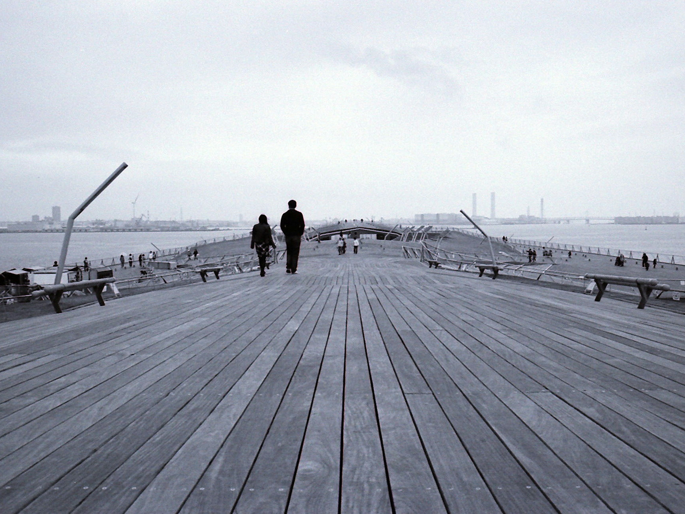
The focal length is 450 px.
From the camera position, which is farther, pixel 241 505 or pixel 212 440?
pixel 212 440

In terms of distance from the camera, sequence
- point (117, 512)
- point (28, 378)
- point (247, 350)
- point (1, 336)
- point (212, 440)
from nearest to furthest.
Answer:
point (117, 512), point (212, 440), point (28, 378), point (247, 350), point (1, 336)

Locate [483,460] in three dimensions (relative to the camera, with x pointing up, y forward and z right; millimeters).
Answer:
(-958, 2101, 666)

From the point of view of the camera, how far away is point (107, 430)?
246cm

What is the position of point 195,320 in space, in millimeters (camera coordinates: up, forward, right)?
(-807, 5714, -1867)

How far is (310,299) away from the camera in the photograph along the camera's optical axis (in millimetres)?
7542

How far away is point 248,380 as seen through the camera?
10.7 feet

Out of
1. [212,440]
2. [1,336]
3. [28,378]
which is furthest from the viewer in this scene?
[1,336]

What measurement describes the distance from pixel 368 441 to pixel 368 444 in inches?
1.5

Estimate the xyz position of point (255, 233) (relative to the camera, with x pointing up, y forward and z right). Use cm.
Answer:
(61, 1158, -224)

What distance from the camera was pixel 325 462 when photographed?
2089mm

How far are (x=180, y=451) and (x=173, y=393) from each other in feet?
2.92

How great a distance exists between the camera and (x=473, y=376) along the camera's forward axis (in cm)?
337

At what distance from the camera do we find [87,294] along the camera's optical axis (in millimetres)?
9614

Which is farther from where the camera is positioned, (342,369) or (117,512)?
(342,369)

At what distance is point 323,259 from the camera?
833 inches

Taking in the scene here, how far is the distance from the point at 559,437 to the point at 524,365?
4.48 feet

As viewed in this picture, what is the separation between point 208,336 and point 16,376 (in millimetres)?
1698

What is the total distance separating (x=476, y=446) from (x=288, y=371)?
1656 mm

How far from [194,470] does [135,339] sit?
3025mm

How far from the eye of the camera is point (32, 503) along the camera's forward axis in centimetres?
179

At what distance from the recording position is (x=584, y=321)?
18.5ft

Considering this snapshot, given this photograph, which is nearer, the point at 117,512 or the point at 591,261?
the point at 117,512
